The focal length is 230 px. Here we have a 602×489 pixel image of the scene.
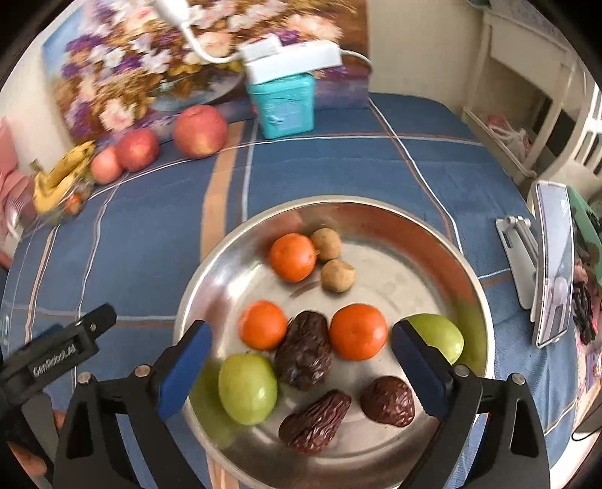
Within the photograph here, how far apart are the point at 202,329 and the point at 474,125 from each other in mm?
565

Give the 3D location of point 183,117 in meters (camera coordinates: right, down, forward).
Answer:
(-0.153, -0.184, 0.233)

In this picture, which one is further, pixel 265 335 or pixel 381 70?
pixel 381 70

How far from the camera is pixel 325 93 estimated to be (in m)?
0.293

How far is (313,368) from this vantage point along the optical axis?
0.125 meters

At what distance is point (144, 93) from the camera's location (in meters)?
0.239

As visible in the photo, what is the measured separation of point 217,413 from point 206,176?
0.246 m

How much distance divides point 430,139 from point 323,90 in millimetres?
180

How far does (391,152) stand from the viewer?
0.252 metres

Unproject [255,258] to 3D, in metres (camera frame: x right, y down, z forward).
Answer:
(-0.036, 0.000, 0.186)

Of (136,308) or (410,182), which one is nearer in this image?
(136,308)

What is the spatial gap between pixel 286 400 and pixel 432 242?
16.5 cm

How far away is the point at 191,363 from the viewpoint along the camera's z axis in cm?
8.4

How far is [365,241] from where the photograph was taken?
19.1cm

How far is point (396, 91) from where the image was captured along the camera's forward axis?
34.6 cm

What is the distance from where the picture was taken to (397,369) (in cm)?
14.7

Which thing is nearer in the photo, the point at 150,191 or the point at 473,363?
the point at 473,363
